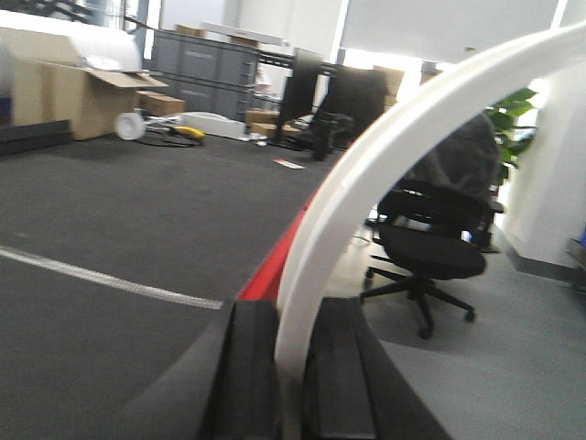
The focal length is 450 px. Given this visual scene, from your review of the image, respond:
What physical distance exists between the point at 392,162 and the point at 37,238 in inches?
36.96

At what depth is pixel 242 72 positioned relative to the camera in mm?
2546

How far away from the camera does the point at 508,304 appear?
2.674 metres

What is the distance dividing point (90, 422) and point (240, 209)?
0.781 m

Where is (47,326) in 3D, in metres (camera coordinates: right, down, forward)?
(-0.324, 0.174, 0.636)

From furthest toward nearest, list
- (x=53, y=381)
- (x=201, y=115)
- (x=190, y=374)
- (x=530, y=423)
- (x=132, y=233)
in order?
(x=201, y=115) → (x=530, y=423) → (x=132, y=233) → (x=53, y=381) → (x=190, y=374)

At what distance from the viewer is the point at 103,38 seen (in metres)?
2.145

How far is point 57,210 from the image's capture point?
1.037 metres

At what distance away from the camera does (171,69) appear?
8.359 feet

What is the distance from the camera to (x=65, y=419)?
0.490 meters

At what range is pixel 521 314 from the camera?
2574 mm

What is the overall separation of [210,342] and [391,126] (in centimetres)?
6.3

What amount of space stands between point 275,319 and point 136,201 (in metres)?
1.133

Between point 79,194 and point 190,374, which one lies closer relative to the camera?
point 190,374

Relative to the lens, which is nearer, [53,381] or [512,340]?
[53,381]

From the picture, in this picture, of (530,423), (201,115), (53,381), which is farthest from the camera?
(201,115)

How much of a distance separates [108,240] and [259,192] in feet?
1.870

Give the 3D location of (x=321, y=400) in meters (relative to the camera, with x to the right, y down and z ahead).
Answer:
(0.007, 0.035, 0.079)

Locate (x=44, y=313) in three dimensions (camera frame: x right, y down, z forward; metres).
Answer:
(-0.342, 0.164, 0.664)

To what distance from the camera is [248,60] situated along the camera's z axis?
99.54 inches

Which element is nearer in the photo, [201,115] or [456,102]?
[456,102]

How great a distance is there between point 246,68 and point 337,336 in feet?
8.421

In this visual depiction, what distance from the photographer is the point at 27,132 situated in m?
1.407
